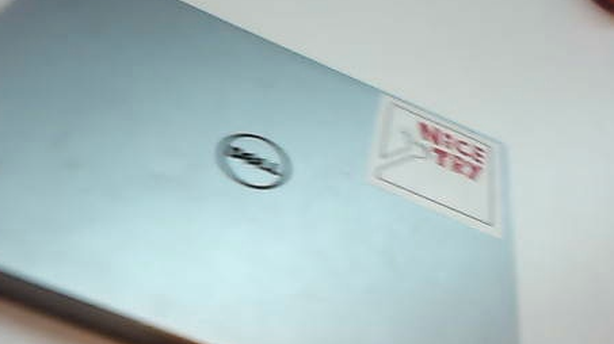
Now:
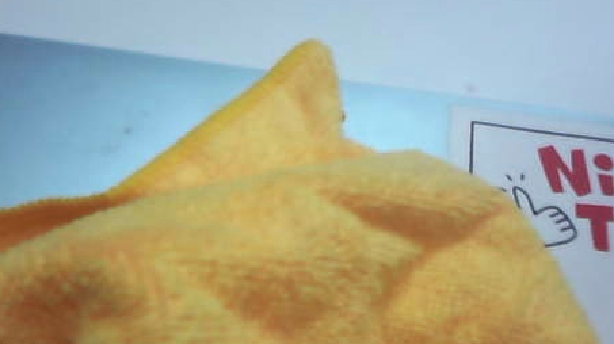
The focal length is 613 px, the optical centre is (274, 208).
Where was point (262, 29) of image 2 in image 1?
[282, 41]
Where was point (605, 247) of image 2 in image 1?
[441, 164]
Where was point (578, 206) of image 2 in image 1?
[431, 146]
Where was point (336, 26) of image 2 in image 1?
[321, 52]
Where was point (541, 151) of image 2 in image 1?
[418, 122]
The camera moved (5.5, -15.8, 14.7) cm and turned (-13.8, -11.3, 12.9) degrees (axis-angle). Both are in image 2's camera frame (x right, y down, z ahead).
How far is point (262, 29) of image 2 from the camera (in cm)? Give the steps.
In image 1: (282, 41)
Lens distortion: small
Without the rotation = (282, 41) rotated by (13.8, 11.3, -12.9) degrees = (351, -148)
Parallax in y = -148 - 29 = -177 px
Pixels from centre = -148 - 208 = -356 px
Depth = (focal length * move down - pixels from centre * move ahead) / parallax = (613 * (-15.8) - (-356) * 14.7) / (-177) = (-9685.4 - (-5233.2)) / (-177) = -4452.2 / (-177) = 25.2 cm
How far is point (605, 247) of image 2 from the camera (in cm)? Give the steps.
In image 1: (441, 164)
Lens distortion: small
Without the rotation = (441, 164) rotated by (13.8, 11.3, -12.9) degrees = (560, -56)
Parallax in y = -56 - 247 = -303 px
Pixels from centre = -56 - 208 = -264 px
Depth = (focal length * move down - pixels from centre * move ahead) / parallax = (613 * (-15.8) - (-264) * 14.7) / (-303) = (-9685.4 - (-3880.8)) / (-303) = -5804.6 / (-303) = 19.2 cm
